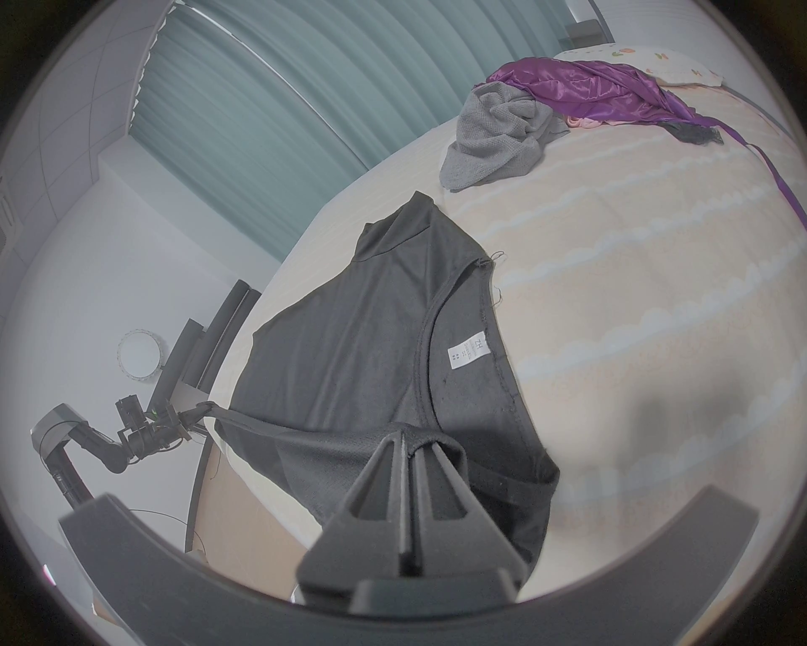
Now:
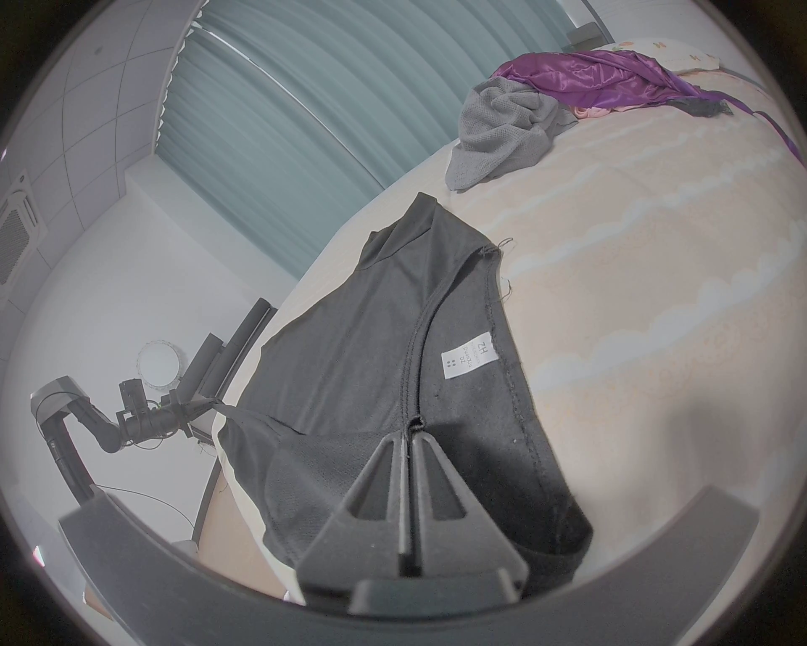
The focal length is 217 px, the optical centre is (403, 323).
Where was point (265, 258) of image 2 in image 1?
[243, 238]
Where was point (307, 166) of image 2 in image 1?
[288, 144]
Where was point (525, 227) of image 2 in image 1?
[514, 241]
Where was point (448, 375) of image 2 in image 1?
[453, 366]
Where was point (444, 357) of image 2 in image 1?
[450, 352]
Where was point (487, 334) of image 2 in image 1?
[482, 333]
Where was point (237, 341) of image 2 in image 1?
[217, 325]
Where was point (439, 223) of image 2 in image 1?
[436, 226]
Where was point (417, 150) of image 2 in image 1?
[402, 130]
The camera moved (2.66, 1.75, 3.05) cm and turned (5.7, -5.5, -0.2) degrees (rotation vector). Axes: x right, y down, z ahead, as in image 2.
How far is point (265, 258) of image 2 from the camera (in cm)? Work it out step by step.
Same point in image 1: (243, 238)
Lens distortion: too large to triangulate
Depth by eye: about 226.3 cm
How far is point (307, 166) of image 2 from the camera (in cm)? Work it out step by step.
Same point in image 1: (288, 144)
Lens distortion: too large to triangulate
Depth by eye: about 142.7 cm
